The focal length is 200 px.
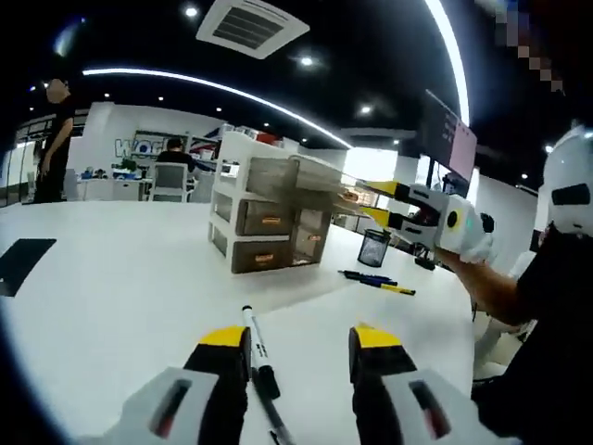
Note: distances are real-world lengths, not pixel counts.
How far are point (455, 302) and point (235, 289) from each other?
0.529m

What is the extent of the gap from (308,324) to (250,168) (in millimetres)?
243

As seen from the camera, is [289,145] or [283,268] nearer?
[283,268]

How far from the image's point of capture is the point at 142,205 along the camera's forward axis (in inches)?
25.73

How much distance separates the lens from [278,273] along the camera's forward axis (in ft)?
1.235

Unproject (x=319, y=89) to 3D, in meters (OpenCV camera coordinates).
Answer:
(0.338, -2.675, 2.827)

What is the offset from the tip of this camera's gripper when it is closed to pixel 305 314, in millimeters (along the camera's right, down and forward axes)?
(9, 63, 143)

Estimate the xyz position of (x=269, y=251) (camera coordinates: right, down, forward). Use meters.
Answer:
(-0.057, 0.028, 0.350)

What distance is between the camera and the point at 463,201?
0.587ft

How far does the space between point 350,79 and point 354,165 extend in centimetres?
316.7

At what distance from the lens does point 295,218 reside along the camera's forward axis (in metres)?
0.368

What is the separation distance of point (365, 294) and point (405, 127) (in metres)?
4.464

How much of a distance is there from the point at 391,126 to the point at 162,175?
14.436ft

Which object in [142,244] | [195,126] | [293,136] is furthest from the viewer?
[293,136]

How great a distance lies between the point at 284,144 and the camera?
5.625m

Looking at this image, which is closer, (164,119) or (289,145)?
(164,119)

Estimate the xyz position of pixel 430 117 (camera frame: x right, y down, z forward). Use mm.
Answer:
(637, -583, 669)

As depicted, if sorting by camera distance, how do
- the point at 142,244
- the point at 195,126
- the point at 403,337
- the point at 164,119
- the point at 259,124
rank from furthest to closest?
the point at 259,124, the point at 195,126, the point at 164,119, the point at 142,244, the point at 403,337

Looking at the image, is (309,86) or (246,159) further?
(309,86)

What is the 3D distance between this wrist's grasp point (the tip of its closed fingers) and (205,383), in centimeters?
8.2

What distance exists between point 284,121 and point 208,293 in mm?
5498

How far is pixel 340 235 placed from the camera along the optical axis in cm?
91.7

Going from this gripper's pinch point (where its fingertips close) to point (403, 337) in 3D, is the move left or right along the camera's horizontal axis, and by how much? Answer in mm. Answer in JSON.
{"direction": "right", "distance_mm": 157}

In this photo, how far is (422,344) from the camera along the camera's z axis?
221 millimetres

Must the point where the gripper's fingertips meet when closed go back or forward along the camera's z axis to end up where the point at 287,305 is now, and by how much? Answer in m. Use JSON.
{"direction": "forward", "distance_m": 0.156}

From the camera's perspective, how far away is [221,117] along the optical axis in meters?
4.399

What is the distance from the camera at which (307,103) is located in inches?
135.97
